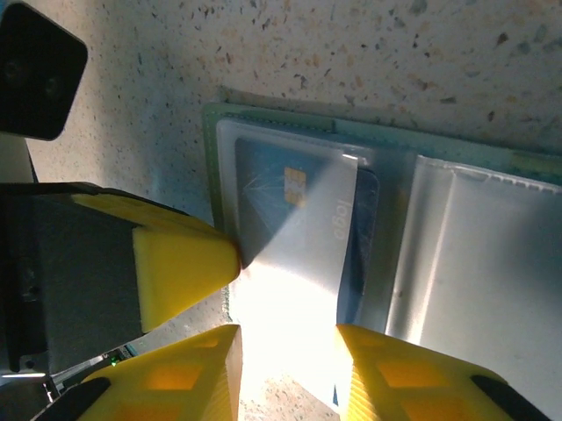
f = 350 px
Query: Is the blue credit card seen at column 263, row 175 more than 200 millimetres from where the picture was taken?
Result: No
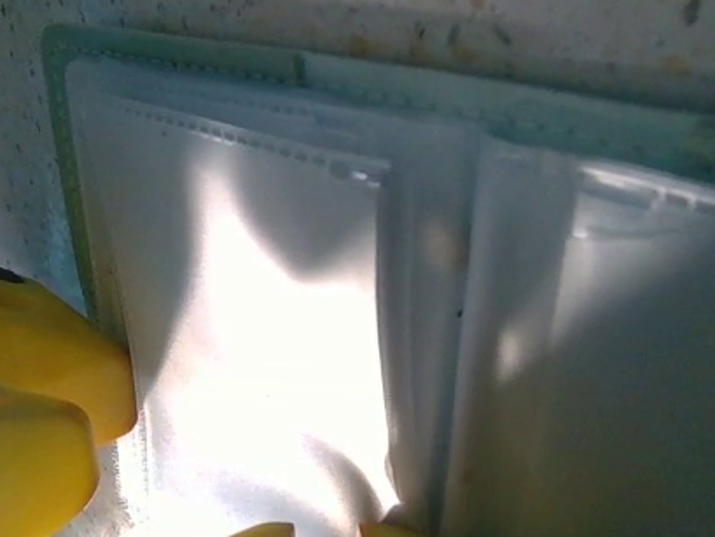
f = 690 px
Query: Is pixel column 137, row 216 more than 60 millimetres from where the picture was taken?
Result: Yes
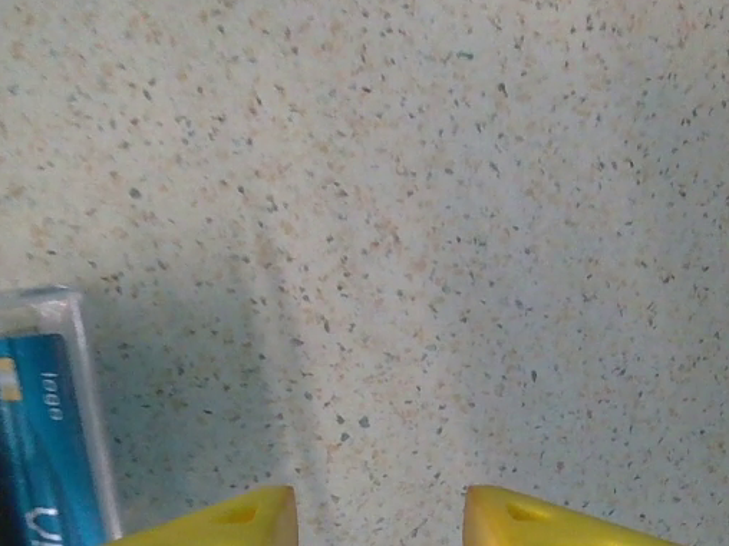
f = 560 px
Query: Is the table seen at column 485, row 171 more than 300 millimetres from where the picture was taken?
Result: No
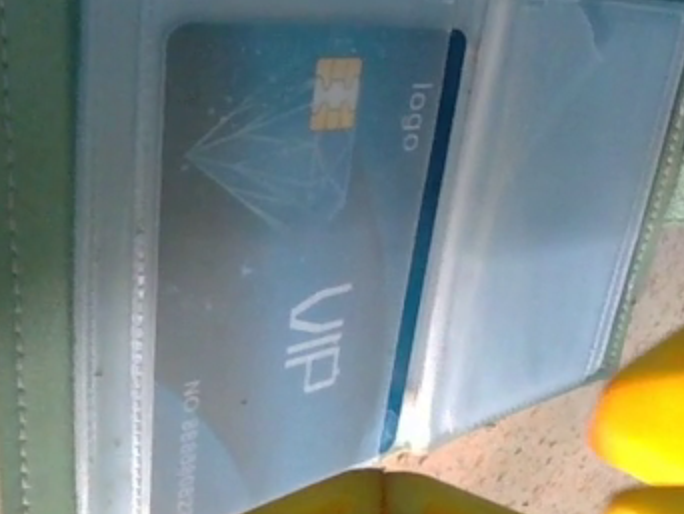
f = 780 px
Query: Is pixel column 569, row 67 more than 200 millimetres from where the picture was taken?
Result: No
